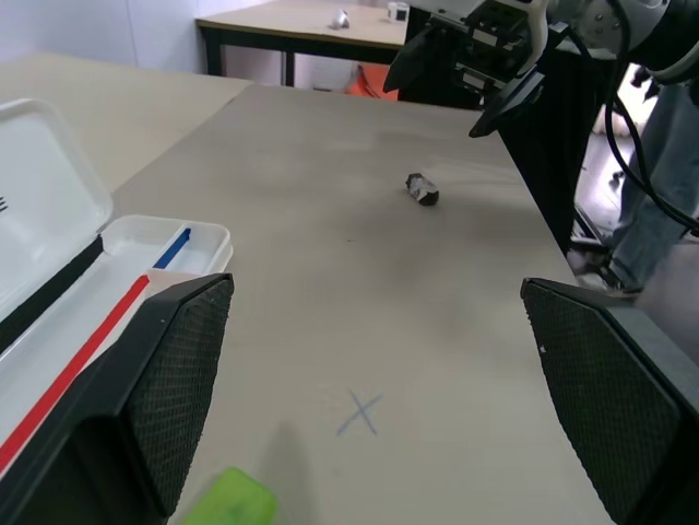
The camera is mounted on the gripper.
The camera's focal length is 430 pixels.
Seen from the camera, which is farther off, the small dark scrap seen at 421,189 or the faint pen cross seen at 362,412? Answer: the small dark scrap
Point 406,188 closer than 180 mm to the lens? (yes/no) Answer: no
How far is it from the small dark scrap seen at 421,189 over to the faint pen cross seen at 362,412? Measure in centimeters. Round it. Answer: about 24 cm
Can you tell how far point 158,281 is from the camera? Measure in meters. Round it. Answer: about 0.27 m
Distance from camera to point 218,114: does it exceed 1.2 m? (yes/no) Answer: no
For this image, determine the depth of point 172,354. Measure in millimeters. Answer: about 69 mm
